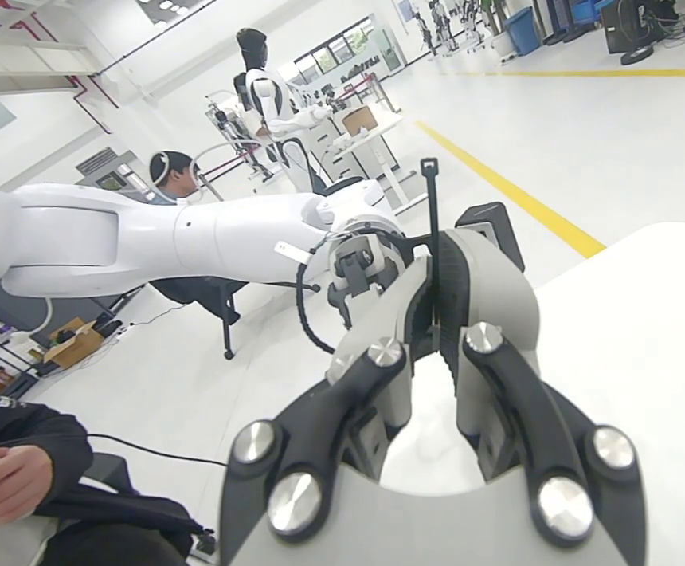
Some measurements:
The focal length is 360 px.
The spot at column 656, row 91 and the spot at column 330, row 55: which is further from the camera?
The spot at column 330, row 55
Find the distance between the spot at column 334, row 402 and the camera. Answer in cm.
Approx. 8 cm
what is distance of the spot at column 433, row 20 to the camera
Answer in cm.
Approx. 519 cm
In this picture, how far from the camera is the spot at column 440, row 94? Answer in cm.
Approx. 481 cm
Distance from camera: which is greater, the spot at column 272, row 93 or the spot at column 82, row 367?
The spot at column 82, row 367
Please give distance of the spot at column 433, row 20 from the spot at column 440, row 94. Answer in cm.
Approx. 152 cm
